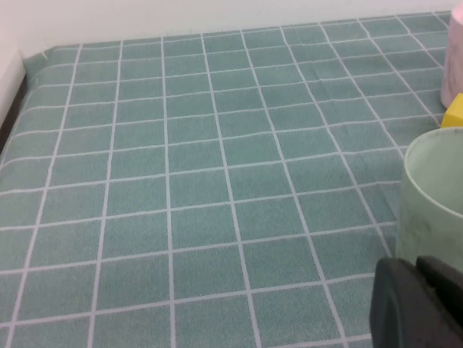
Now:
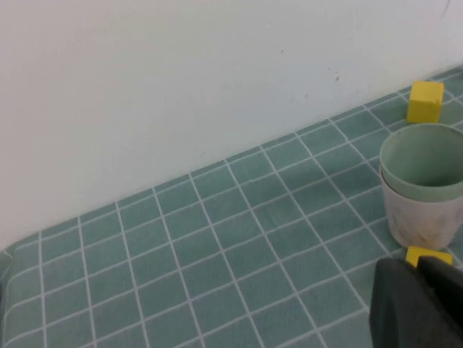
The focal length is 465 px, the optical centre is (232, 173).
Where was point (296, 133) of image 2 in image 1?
[357, 19]
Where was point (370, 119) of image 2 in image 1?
[436, 22]
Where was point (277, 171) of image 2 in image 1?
[331, 42]
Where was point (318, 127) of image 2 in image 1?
[382, 19]
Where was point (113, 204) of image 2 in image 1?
[159, 38]
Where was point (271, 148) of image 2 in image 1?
[329, 25]
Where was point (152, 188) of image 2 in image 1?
[201, 34]
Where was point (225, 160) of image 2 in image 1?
[280, 26]
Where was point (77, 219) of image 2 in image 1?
[120, 42]
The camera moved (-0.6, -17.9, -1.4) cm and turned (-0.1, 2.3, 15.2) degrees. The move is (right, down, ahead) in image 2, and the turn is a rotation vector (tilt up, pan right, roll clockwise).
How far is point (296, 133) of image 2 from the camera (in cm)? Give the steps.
Match in image 1: (357, 19)
Lens distortion: small
With the camera's turn undone = (357, 19) rotated by (0.1, -2.3, -15.2) degrees = (293, -5)
Shift in y = -5 − 133 = -138 px
Pixels from centre = -5 − 173 = -178 px
Depth = (focal length × move down − pixels from centre × move ahead) ÷ shift = (465 × (-17.9) − (-178) × (-1.4)) ÷ (-138) = (-8323.5 − 249.2) ÷ (-138) = -8572.7 ÷ (-138) = 62.1 cm
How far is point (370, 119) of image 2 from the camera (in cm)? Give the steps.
Match in image 1: (436, 22)
Lens distortion: small
With the camera's turn undone = (436, 22) rotated by (0.1, -2.3, -15.2) degrees = (369, -22)
Shift in y = -22 − 119 = -141 px
Pixels from centre = -22 − 173 = -195 px
Depth = (focal length × move down − pixels from centre × move ahead) ÷ shift = (465 × (-17.9) − (-195) × (-1.4)) ÷ (-141) = (-8323.5 − 273) ÷ (-141) = -8596.5 ÷ (-141) = 61.0 cm
